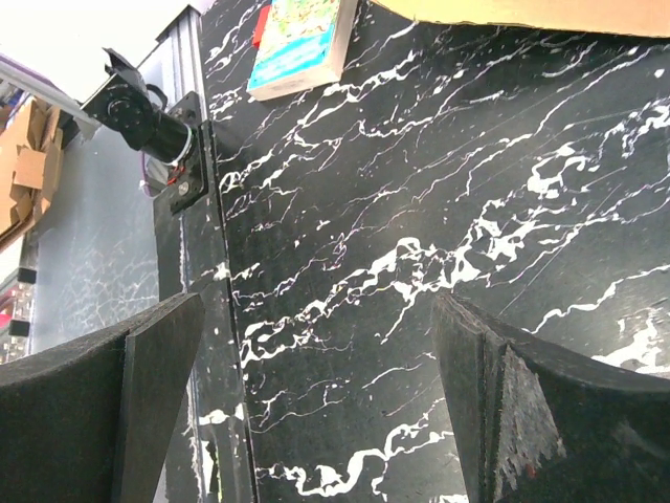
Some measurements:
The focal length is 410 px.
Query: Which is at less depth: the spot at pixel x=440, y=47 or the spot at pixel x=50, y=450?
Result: the spot at pixel x=50, y=450
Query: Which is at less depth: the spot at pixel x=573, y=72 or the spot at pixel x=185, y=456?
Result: the spot at pixel x=573, y=72
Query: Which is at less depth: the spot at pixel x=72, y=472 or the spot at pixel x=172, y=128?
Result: the spot at pixel x=72, y=472
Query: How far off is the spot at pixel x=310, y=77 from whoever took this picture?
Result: 0.456 meters
